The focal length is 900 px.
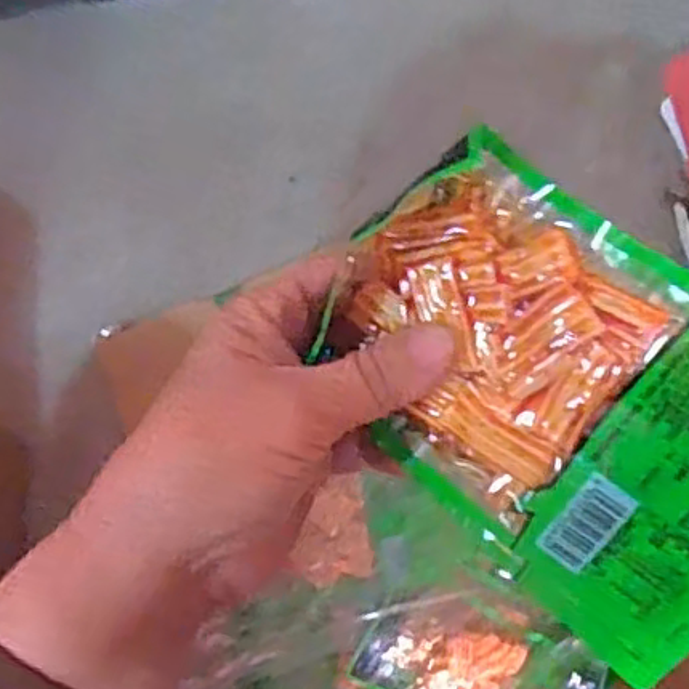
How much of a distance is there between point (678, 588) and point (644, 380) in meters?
0.063

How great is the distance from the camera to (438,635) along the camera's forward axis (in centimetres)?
66.5

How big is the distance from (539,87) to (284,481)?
70.8 cm

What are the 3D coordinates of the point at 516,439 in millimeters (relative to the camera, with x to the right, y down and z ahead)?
(52, 29, 269)

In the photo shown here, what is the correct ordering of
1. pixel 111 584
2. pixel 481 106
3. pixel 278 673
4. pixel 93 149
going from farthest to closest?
1. pixel 93 149
2. pixel 481 106
3. pixel 278 673
4. pixel 111 584

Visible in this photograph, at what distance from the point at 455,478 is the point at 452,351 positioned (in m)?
0.043

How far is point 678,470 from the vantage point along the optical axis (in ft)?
0.822

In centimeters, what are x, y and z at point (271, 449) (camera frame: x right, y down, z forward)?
(-2.0, 3.0, 25.3)

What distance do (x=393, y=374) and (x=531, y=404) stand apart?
0.137 feet

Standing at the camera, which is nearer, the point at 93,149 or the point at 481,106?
the point at 481,106

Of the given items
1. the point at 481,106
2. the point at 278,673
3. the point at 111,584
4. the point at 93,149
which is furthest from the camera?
the point at 93,149

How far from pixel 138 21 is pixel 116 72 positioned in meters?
0.059

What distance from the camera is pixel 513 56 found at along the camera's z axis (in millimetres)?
893

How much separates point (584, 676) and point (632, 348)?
1.199ft

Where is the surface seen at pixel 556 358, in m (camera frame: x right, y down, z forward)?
(0.061, 0.004, 0.258)

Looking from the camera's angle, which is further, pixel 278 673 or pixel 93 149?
pixel 93 149

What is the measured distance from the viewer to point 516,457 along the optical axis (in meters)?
0.271

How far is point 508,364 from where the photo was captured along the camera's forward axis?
0.866 ft

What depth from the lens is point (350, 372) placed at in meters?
0.266

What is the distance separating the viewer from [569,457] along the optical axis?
263 mm

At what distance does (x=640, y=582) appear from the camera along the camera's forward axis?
26.2 centimetres

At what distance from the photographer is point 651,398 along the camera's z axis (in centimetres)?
24.9
